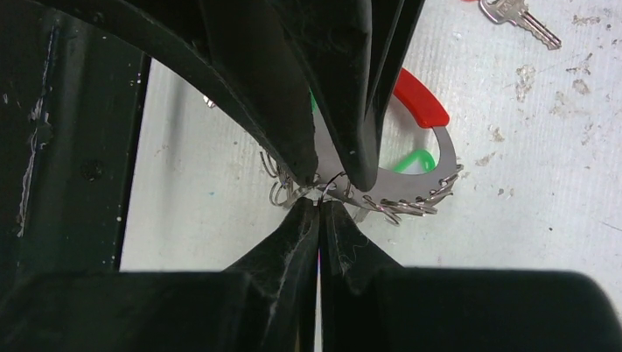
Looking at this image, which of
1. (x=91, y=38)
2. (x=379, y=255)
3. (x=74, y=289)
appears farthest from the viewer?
(x=91, y=38)

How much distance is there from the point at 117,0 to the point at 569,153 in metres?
0.234

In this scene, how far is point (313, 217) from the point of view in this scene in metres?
0.122

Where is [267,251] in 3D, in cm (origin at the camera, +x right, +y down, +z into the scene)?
(-1.0, 1.8, 9.2)

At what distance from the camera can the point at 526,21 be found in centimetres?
21.2

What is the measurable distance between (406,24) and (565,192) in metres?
0.157

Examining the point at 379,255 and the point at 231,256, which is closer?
the point at 379,255

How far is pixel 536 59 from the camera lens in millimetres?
213

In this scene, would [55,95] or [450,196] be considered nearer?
[450,196]

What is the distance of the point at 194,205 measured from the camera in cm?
23.9

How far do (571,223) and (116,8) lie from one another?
0.798 feet

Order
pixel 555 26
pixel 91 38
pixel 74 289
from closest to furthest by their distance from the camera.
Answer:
pixel 74 289 < pixel 555 26 < pixel 91 38

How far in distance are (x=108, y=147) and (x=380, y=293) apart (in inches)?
9.73

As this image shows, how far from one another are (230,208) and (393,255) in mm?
102

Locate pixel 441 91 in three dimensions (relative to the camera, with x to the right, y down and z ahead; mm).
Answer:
(77, -50, 219)

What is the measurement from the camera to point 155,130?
240 mm

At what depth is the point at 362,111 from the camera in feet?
0.353

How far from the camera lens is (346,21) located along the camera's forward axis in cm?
7.6

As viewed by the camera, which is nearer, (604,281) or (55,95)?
(604,281)

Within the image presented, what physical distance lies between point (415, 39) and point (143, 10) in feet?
0.583

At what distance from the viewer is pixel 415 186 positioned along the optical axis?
19.0cm

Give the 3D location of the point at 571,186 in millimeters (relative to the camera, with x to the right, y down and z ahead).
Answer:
(152, 6, 213)

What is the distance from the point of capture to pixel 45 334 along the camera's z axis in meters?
0.032
